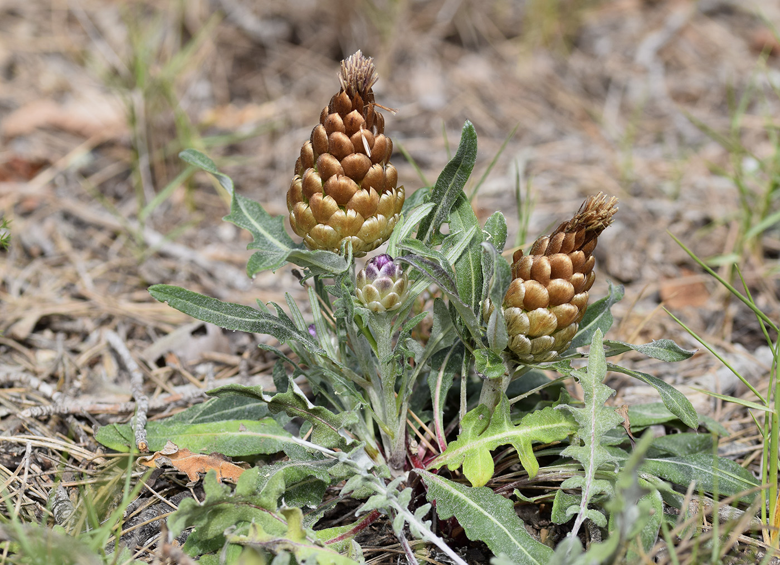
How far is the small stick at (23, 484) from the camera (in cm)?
95.4
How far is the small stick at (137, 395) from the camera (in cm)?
98.9
